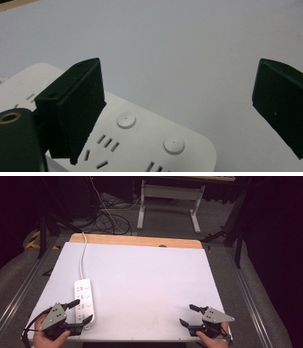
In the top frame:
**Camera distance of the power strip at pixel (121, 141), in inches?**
about 5.9 in

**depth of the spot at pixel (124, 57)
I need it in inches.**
about 10.7 in

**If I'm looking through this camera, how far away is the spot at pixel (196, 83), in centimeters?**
about 22.6 cm

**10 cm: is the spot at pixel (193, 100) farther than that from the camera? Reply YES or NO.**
YES

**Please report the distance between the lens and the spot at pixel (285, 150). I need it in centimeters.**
about 16.3 cm

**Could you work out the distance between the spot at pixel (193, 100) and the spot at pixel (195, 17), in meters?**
about 0.183 m

